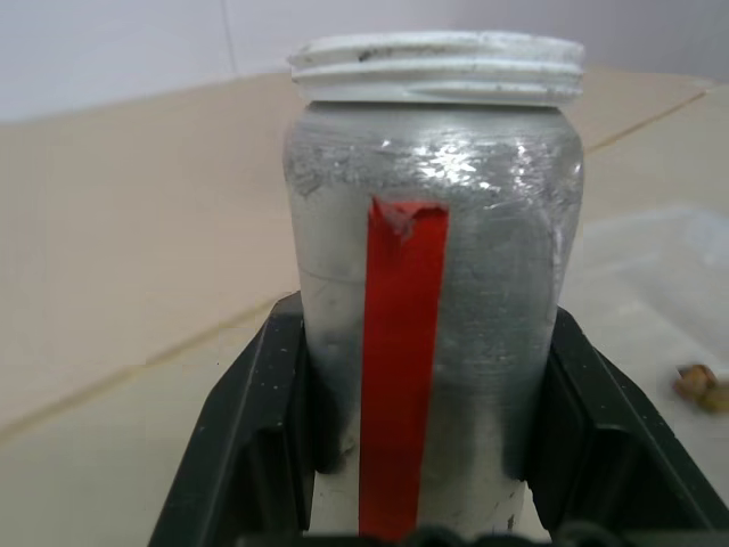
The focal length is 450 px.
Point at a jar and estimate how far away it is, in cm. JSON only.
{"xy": [433, 296], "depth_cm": 5.7}
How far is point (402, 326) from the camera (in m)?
0.058
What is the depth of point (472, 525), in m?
0.073
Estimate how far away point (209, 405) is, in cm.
6.3
